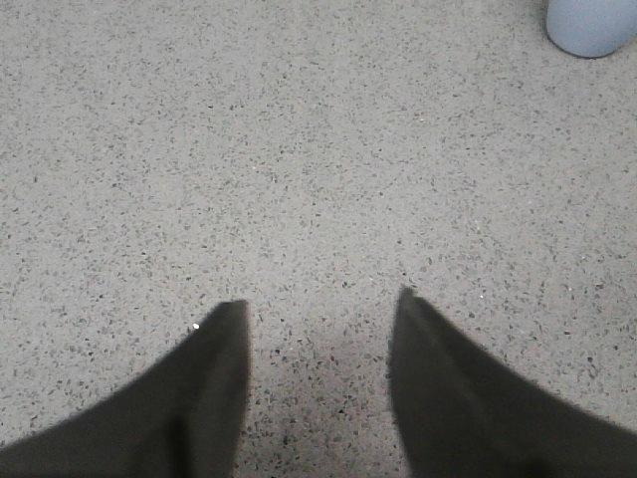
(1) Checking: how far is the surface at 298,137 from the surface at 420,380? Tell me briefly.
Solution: approx 0.23 metres
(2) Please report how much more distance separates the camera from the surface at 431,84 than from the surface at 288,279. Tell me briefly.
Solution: Around 0.07 metres, I think.
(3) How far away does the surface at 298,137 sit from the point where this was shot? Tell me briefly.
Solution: Roughly 0.31 metres from the viewpoint.
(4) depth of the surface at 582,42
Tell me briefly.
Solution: About 0.33 metres.
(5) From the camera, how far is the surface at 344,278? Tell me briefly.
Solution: Close to 0.27 metres.
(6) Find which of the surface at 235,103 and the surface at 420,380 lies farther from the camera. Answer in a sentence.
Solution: The surface at 235,103 sits farther back.
